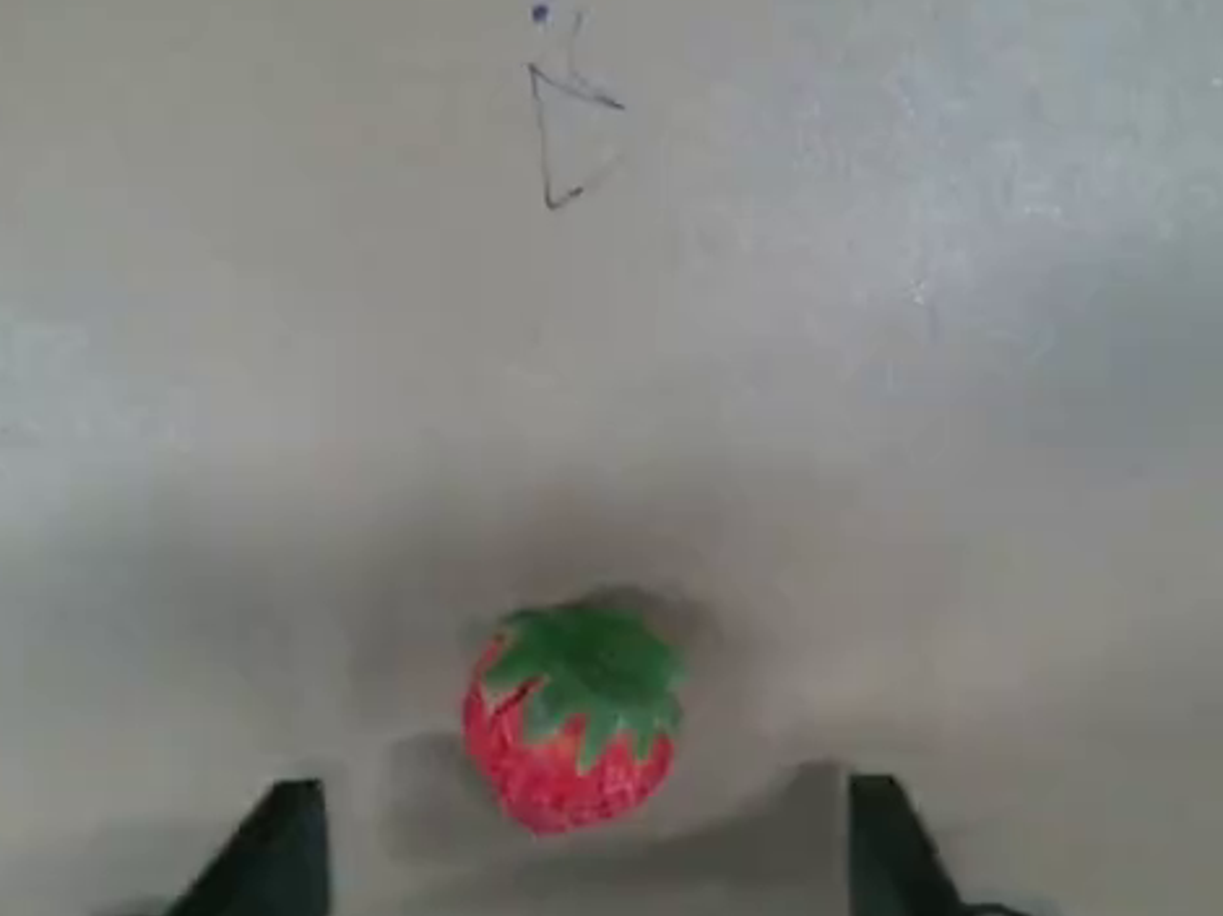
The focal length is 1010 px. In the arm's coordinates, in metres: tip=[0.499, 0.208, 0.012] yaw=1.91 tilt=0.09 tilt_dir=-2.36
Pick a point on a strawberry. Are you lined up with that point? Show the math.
Strawberry: at (571, 709)
Spot straight below the gripper: (596, 794)
Gap right in the picture ~ -0.001 m
Gap up in the picture ~ 0.018 m
Picture right, in the arm's axes = (cos(yaw), sin(yaw)) = (cos(1.91), sin(1.91)) = (-0.333, 0.943)
Picture up, in the arm's axes = (-sin(yaw), cos(yaw)) = (-0.943, -0.333)
Move = gap right * picture right + gap up * picture up = -0.001 * (-0.333, 0.943) + 0.018 * (-0.943, -0.333) = (-0.017, -0.007) m
Target = tip + move = (0.499, 0.208) + (-0.017, -0.007) = (0.482, 0.201) m
Distance to move = sqrt((-0.017)**2 + (-0.007)**2) = 0.018 m
Lined up (within 0.02 m)? 0.018 < 0.02, so yes
